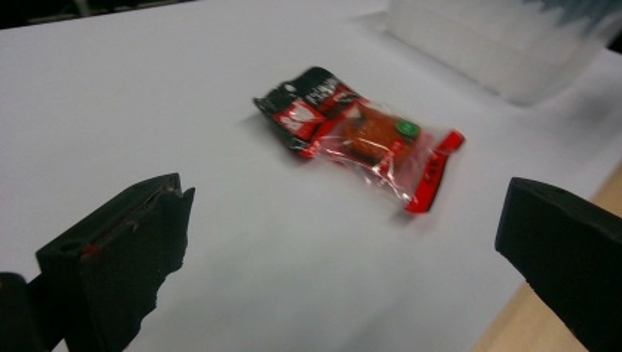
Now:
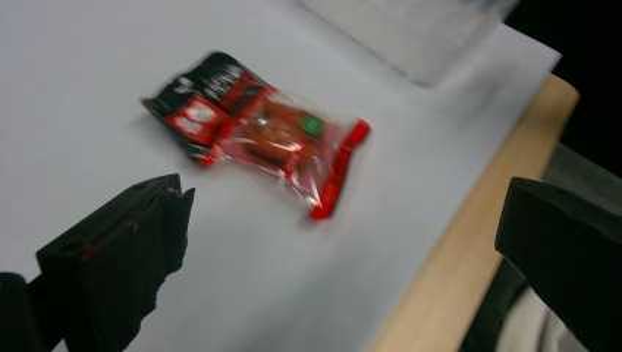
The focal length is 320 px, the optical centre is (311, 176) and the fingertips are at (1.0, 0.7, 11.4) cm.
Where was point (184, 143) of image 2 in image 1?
[287, 137]
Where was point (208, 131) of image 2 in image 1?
[308, 129]
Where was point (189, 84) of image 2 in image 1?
[293, 90]
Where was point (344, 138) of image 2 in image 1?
[438, 144]
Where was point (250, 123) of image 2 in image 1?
[346, 124]
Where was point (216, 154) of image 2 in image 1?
[315, 149]
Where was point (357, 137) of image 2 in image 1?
[451, 144]
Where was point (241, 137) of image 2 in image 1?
[338, 135]
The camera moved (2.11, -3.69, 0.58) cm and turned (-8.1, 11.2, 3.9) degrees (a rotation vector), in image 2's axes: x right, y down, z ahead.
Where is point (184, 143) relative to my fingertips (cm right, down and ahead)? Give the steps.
In image 1: (287, 137)
Lens distortion: small
Without the rotation = (287, 137) rotated by (8.1, -11.2, -3.9) degrees = (216, 92)
Parallax in y = 92 - 143 = -51 px
Pixels from centre = 92 - 176 = -84 px
Depth = (focal length * move down - pixels from centre * move ahead) / parallax = (320 * (-3.69) - (-84) * 0.58) / (-51) = (-1180.8 - (-48.72)) / (-51) = -1132.08 / (-51) = 22.2 cm
Right of the camera = (x - centre x) * depth / focal length = (184 - 311) * 22.2 / 320 = -8.8 cm
Down from the camera = (y - centre y) * depth / focal length = (143 - 176) * 22.2 / 320 = -2.3 cm
Offset = (right, down, depth) - fingertips = (-8.8, -2.3, 22.2) - (1.0, 0.7, 11.4) = (-9.8, -3.0, 10.8) cm
Would closing now pinch that exact spot? no
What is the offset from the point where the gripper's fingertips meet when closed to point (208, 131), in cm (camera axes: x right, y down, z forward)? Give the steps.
In image 1: (308, 129)
Lens distortion: small
Without the rotation = (308, 129) rotated by (8.1, -11.2, -3.9) degrees = (238, 82)
Parallax in y = 82 - 131 = -49 px
Pixels from centre = 82 - 176 = -94 px
Depth = (focal length * move down - pixels from centre * move ahead) / parallax = (320 * (-3.69) - (-94) * 0.58) / (-49) = (-1180.8 - (-54.52)) / (-49) = -1126.28 / (-49) = 23.0 cm
Right of the camera = (x - centre x) * depth / focal length = (208 - 311) * 23.0 / 320 = -7.4 cm
Down from the camera = (y - centre y) * depth / focal length = (131 - 176) * 23.0 / 320 = -3.2 cm
Offset = (right, down, depth) - fingertips = (-7.4, -3.2, 23.0) - (1.0, 0.7, 11.4) = (-8.4, -3.9, 11.6) cm
Would closing now pinch that exact spot? no
